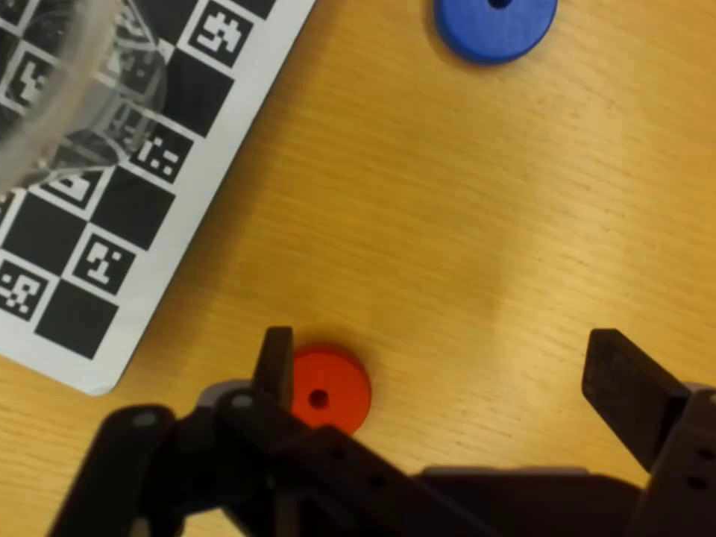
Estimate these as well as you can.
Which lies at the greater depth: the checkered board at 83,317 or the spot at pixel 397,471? The checkered board at 83,317 is further.
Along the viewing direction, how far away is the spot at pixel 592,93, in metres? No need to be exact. 0.19 metres or so.
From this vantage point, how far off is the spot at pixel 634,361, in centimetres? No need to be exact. Looks like 14 centimetres.
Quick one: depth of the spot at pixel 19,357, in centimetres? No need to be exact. 17 centimetres or so.
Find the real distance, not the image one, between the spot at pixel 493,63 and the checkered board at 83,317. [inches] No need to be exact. Best guess: 6 inches.
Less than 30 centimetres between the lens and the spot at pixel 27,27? yes
